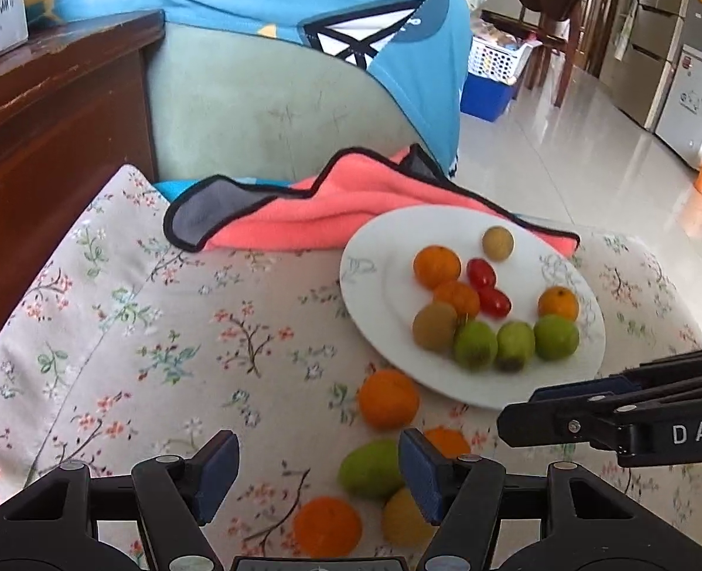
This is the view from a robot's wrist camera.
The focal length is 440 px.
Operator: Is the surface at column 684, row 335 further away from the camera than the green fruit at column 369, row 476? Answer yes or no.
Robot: Yes.
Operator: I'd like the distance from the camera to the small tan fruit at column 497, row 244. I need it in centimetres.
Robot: 33.9 cm.
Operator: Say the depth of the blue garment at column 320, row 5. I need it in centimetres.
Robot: 33.2 cm.
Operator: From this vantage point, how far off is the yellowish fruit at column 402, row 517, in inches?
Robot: 6.9 in.
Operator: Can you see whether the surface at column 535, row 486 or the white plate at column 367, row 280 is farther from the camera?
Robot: The white plate at column 367, row 280.
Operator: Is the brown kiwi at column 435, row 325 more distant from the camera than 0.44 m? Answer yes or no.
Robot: No.
